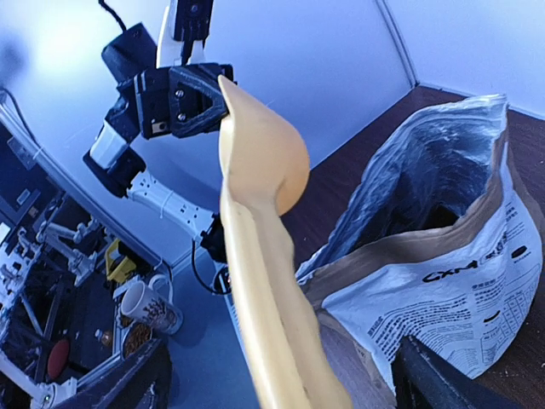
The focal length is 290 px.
Depth to the spot at (x=496, y=38), please.
(a) 46.1 cm
(b) 31.2 cm
(c) 21.1 cm
(d) 14.3 cm
-> a
More than 10 cm between the camera and the spot at (x=275, y=345)?
(a) Yes
(b) No
-> b
what is distance of the spot at (x=320, y=285) to the camera
(a) 18.2 cm
(b) 11.3 cm
-> a
What's the distance to the spot at (x=405, y=376) from the camera position?
(a) 32.5 cm
(b) 7.9 cm
(c) 16.0 cm
-> b
depth of the spot at (x=297, y=382)
(a) 6.7 cm
(b) 11.7 cm
-> a
What's the distance between the spot at (x=405, y=376) and the spot at (x=320, y=285)?
(a) 22.2 cm
(b) 10.4 cm
-> b
Depth estimate for the spot at (x=317, y=215), please.
(a) 124.9 cm
(b) 36.4 cm
(c) 67.4 cm
(d) 19.6 cm
-> c
